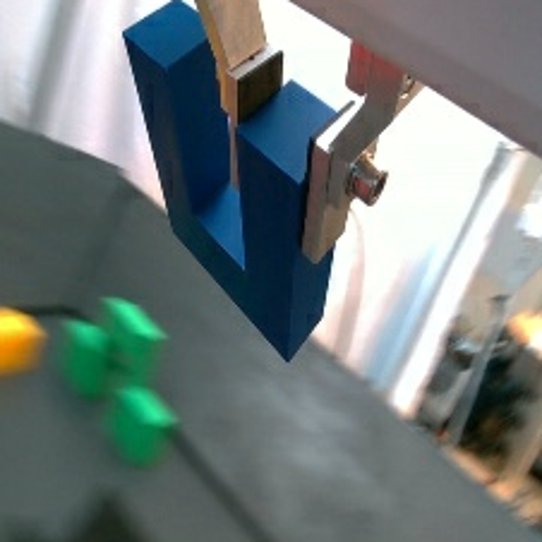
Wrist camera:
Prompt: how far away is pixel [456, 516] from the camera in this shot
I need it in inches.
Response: approximately 17.3 in

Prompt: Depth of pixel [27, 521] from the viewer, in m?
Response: approximately 0.305 m

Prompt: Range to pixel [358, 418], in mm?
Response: approximately 495 mm

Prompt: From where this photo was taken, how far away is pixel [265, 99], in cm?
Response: approximately 13.6 cm

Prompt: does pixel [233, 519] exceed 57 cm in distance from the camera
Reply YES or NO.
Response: NO

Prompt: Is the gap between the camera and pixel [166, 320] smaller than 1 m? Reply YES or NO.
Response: YES

